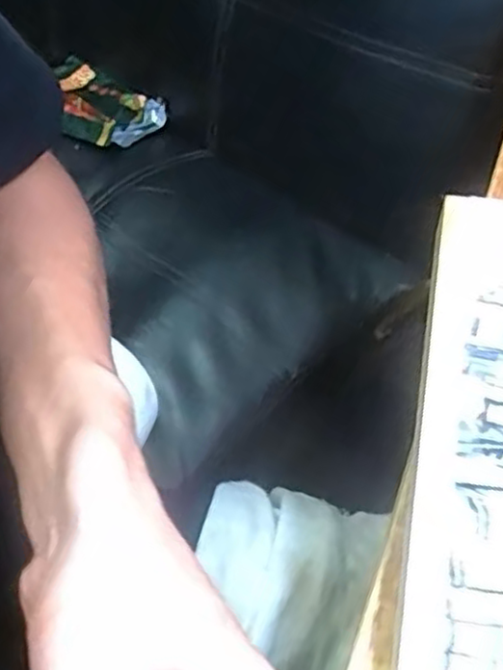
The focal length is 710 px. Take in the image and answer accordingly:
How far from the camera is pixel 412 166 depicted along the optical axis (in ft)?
3.089

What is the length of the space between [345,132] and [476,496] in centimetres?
77.1

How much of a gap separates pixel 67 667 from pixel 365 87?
0.771m

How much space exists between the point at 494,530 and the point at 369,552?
27.8 centimetres

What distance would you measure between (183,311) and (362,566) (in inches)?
15.56

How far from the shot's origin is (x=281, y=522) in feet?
1.707

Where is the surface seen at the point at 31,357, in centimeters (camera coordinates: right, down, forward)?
(-9.4, 0.9, 30.0)

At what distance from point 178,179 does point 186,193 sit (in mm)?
28

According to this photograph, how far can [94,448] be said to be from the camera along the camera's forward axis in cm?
25.5

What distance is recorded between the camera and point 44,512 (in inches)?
10.13

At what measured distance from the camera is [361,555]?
0.517 meters

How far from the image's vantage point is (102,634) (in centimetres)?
22.2

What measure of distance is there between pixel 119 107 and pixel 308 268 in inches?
16.31

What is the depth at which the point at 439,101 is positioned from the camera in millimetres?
790

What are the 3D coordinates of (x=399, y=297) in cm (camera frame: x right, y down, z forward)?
(17.0, -4.4, 82.1)

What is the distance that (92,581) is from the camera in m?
0.230

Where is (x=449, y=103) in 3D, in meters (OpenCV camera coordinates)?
(0.219, -0.257, 0.783)

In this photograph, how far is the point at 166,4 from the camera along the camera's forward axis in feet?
3.432
